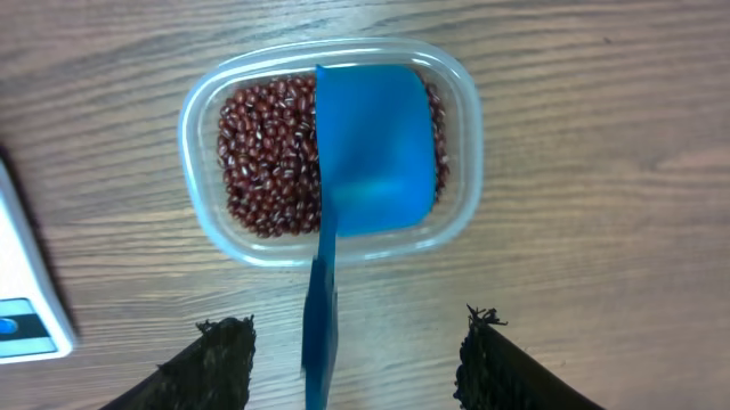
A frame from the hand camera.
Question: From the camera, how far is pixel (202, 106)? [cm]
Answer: Approx. 18.5cm

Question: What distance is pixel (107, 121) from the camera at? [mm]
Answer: Approx. 251mm

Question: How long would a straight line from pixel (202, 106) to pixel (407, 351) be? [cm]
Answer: Approx. 26.0cm

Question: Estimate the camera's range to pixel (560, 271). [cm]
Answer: Approx. 31.2cm

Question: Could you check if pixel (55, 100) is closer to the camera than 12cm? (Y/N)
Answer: N

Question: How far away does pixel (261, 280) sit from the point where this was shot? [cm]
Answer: Approx. 29.7cm

